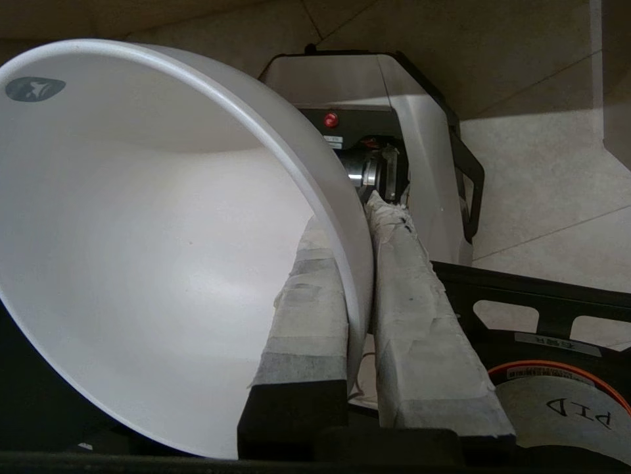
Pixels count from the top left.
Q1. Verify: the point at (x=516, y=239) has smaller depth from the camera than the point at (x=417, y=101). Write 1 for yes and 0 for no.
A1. 0

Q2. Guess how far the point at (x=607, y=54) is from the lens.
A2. The depth is 29.7 inches.

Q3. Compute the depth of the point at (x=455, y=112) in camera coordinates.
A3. Estimated at 37.1 inches.

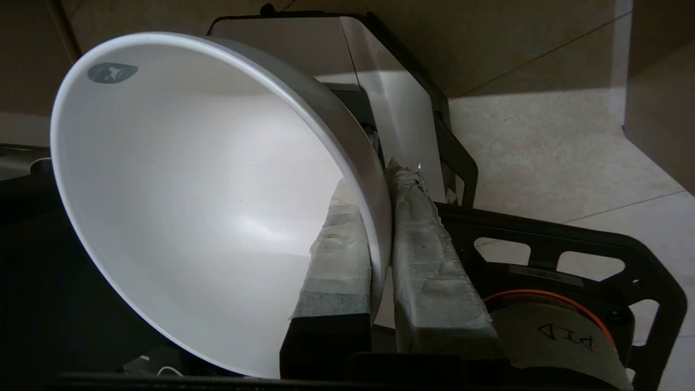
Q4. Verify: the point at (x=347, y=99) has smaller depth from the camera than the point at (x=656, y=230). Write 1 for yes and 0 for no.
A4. 1

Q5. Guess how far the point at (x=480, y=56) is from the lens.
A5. The depth is 24.8 inches.

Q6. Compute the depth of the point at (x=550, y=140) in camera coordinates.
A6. Estimated at 25.6 inches.

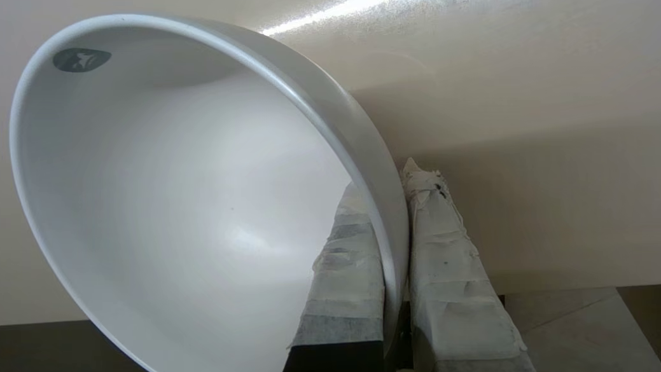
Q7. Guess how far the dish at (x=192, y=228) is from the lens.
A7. The depth is 7.3 inches.

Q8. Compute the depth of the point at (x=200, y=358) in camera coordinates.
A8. Estimated at 6.5 inches.

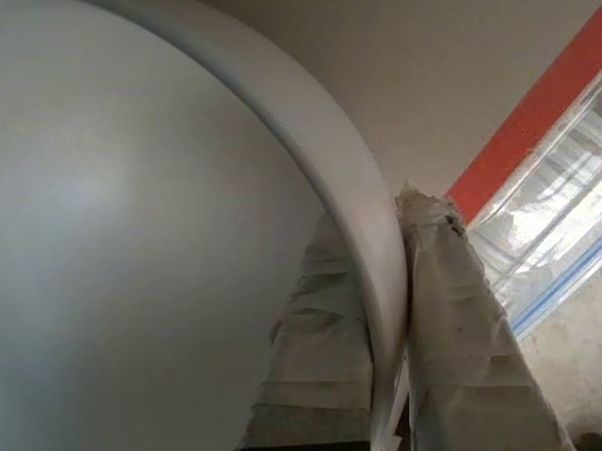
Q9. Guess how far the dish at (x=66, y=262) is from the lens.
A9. The depth is 6.4 inches.

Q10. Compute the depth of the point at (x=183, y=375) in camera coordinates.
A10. Estimated at 6.5 inches.

